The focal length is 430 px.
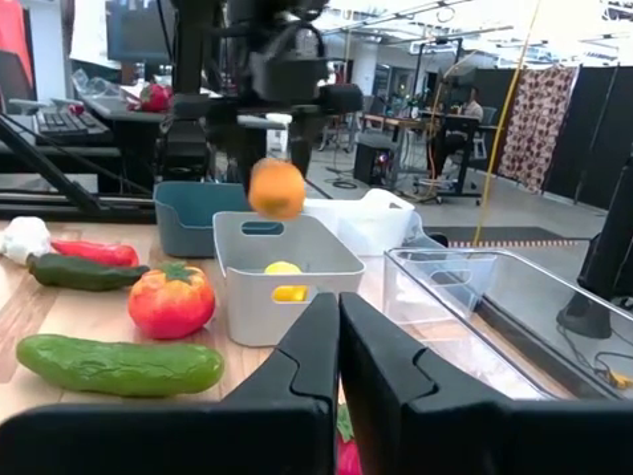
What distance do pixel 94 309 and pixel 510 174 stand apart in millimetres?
5638

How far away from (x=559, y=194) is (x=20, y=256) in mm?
5360

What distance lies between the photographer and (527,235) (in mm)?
3856

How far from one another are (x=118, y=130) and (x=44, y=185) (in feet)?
0.901

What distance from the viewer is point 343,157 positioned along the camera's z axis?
4849 millimetres

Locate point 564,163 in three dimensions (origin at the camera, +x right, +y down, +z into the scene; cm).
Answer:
(267.7, -79.6, 479.9)

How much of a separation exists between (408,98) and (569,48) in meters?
1.645

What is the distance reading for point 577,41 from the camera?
14.477 ft

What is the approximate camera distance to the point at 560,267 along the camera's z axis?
3403 millimetres

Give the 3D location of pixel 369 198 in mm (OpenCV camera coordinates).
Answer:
(97, -72, 810)

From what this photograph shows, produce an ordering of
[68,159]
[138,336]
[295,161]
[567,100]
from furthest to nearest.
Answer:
[567,100] > [68,159] > [295,161] > [138,336]

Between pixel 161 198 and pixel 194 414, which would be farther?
pixel 161 198

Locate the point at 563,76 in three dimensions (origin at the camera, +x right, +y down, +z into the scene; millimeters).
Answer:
(2602, -1704, 4682)

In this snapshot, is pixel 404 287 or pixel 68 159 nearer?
pixel 404 287

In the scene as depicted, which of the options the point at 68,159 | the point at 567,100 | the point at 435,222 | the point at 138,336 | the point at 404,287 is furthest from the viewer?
the point at 567,100

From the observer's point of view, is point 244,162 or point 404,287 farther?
point 404,287

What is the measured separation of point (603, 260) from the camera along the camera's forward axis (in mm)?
2500

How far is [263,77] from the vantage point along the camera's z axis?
362mm

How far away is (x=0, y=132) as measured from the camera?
640mm

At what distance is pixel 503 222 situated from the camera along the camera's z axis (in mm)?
4202

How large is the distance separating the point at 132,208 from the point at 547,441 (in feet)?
2.594

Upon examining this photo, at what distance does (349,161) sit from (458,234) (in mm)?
1665

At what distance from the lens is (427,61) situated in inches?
189.68
